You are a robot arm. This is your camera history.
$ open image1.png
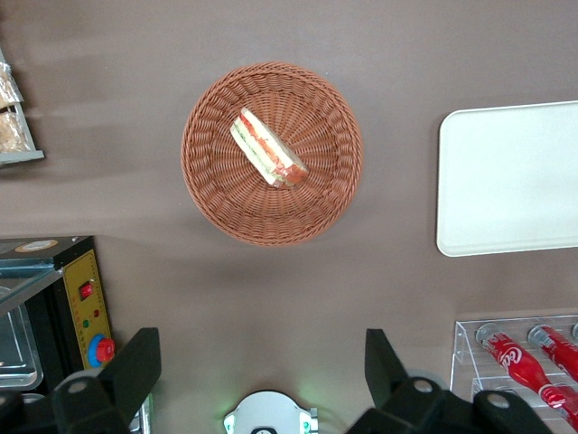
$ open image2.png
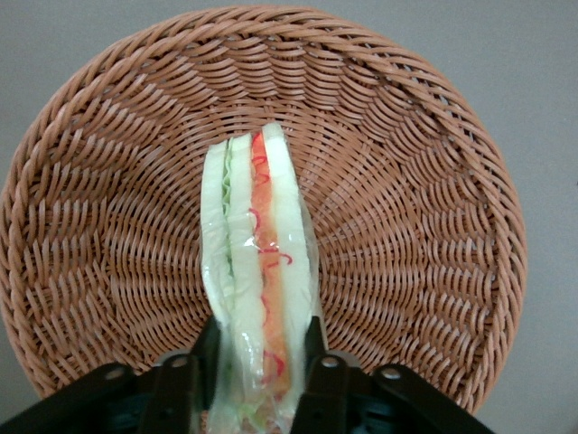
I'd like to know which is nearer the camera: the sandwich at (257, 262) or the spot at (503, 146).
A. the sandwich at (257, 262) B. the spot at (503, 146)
A.
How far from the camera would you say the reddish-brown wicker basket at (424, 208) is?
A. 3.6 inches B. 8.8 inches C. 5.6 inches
B.
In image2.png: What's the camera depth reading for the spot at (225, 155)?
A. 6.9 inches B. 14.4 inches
A.
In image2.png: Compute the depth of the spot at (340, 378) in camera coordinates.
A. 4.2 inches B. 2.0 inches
A.
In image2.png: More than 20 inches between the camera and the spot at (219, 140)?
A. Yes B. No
B.
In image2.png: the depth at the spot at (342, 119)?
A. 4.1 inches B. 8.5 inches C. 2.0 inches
B.
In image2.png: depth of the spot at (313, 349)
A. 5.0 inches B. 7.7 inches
A.
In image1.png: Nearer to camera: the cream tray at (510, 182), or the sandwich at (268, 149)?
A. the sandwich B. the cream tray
A.
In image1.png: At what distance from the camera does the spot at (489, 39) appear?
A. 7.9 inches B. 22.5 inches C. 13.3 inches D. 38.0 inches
B.
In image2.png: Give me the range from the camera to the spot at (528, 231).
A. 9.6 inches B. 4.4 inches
A.
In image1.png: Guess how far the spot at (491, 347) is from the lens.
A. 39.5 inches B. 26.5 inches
B.
